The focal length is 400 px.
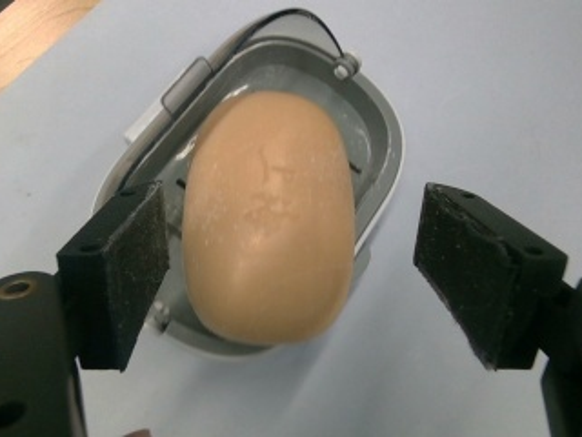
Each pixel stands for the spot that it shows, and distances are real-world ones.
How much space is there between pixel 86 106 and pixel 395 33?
0.173 metres

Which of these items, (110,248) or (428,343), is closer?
(110,248)

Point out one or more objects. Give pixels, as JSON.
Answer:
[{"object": "smooth tan oval soap bar", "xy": [268, 219]}]

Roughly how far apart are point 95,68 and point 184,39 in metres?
0.051

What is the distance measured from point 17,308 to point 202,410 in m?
0.119

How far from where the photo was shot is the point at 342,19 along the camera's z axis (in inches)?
8.87

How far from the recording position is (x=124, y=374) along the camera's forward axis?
0.538ft

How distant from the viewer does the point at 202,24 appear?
219 mm

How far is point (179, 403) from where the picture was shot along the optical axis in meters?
0.163

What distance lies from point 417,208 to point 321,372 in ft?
0.295

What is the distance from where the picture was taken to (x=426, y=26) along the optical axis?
22.7cm

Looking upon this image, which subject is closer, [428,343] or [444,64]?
[428,343]

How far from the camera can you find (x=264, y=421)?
0.537 feet

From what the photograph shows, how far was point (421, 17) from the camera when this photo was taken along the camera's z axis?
0.228 metres

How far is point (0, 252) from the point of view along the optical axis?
6.88 inches

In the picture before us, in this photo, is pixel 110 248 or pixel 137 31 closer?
pixel 110 248

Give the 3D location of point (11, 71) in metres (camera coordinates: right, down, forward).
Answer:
(-0.167, -0.088, 0.225)

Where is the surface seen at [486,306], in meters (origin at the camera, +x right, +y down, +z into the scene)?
(0.039, 0.018, 0.081)
